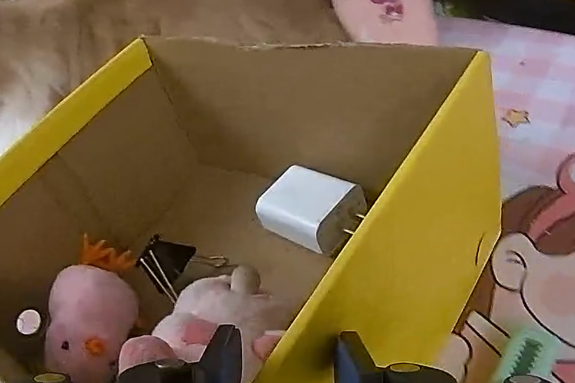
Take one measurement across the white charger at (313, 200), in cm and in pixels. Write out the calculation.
Actual size ≈ 4.0 cm
Edge pixels: (294, 243), (326, 174)
Apparent size = √((326 − 294)² + (243 − 174)²) = 76 px
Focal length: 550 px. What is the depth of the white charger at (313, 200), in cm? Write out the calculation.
Distance = focal length × actual size / apparent size = 550 × 4.0 / 76 = 28.9 cm
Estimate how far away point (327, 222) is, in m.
0.28
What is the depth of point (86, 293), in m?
0.27
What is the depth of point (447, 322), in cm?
22.1
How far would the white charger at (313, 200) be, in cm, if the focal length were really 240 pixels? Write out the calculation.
Distance = focal length × actual size / apparent size = 240 × 4.0 / 76 = 12.6 cm
